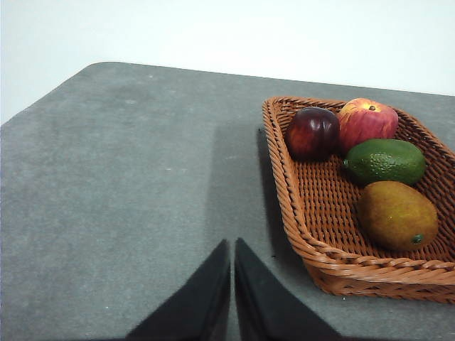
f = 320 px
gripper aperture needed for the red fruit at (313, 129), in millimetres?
Approx. 60 mm

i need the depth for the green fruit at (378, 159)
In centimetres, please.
Approx. 32.9 cm

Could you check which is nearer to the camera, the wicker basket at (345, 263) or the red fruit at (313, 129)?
The wicker basket

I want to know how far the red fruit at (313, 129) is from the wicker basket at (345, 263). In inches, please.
Approx. 7.8 in

